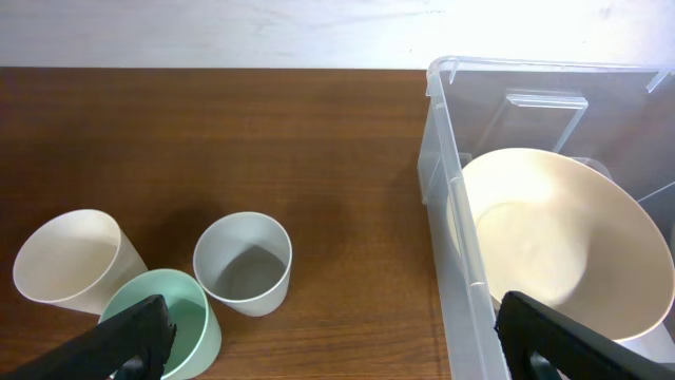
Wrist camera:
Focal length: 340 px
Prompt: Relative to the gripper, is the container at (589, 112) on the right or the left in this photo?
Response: right

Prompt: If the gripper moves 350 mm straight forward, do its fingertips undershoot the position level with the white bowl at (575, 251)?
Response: no

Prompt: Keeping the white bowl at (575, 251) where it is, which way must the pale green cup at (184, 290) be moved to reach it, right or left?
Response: right

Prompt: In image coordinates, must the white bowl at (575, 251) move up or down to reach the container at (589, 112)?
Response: up

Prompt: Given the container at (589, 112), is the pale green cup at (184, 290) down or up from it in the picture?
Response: down

